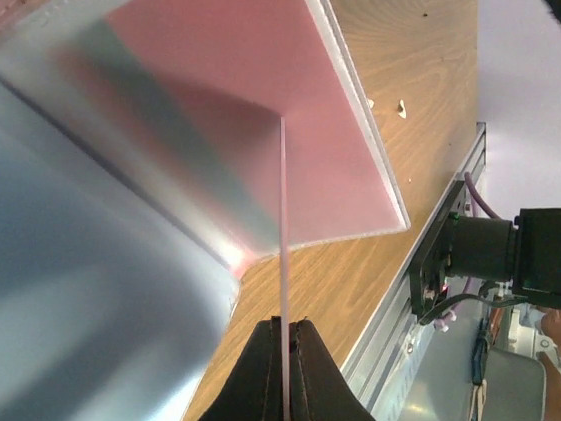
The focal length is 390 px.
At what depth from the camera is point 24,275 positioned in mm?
76

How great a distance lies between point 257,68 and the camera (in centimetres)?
8.3

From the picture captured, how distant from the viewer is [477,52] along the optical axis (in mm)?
528

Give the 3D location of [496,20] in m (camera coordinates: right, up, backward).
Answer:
(0.304, 0.267, -0.540)

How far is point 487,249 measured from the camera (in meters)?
0.368

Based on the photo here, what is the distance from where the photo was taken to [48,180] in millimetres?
80

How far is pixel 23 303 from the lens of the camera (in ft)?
0.249

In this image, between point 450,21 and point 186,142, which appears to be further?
point 450,21

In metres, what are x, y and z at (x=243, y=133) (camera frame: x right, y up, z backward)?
(-0.009, 0.019, -0.095)

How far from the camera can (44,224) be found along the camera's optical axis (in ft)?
0.258

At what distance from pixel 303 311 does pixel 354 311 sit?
0.066 m

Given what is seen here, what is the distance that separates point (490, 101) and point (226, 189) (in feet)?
2.036

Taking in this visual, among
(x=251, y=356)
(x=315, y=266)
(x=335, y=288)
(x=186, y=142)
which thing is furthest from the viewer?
(x=335, y=288)

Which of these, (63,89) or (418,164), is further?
(418,164)

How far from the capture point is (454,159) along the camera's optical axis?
45.7 centimetres

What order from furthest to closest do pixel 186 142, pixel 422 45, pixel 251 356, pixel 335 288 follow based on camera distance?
pixel 422 45 > pixel 335 288 > pixel 186 142 > pixel 251 356

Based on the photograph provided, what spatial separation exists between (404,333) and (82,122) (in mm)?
323

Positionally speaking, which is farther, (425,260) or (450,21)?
(450,21)

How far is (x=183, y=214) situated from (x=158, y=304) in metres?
0.025

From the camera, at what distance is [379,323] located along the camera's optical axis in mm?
289

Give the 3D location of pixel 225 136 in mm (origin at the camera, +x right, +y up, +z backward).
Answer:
(-13, 18, -95)

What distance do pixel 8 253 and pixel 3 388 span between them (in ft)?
0.084

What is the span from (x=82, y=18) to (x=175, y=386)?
9.3 cm
